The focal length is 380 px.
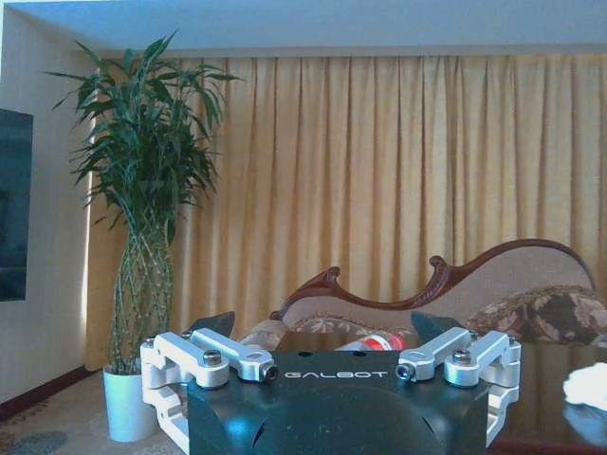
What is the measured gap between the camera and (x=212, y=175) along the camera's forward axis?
262.0 cm

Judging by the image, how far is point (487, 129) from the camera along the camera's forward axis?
8.349ft

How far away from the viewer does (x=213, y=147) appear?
2.645m

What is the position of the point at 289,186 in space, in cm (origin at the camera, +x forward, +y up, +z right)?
(261.2, 32.6, -10.9)

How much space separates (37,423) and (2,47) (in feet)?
6.808

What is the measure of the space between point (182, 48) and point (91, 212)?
1.334 m

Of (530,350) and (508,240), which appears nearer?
(530,350)

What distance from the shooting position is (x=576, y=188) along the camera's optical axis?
2.464 meters

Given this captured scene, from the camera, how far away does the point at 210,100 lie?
2.224 m

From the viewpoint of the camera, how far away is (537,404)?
516 millimetres

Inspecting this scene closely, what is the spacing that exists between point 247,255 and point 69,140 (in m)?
1.428

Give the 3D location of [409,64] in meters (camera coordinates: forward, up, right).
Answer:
(2.570, 1.166, 0.721)

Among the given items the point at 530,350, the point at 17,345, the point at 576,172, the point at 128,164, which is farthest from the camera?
the point at 576,172

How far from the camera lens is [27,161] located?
188.3cm

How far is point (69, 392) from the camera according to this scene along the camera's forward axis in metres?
2.406

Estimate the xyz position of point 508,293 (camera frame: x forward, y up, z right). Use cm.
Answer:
(187.3, -30.7, 103.0)

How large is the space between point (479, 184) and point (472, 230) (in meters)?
0.322

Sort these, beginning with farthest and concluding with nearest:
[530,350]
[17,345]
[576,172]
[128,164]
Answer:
[576,172]
[17,345]
[128,164]
[530,350]

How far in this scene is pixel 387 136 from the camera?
8.413 feet

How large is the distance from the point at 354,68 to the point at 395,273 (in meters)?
1.456

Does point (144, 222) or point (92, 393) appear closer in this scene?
point (144, 222)

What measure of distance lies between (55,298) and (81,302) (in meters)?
0.236
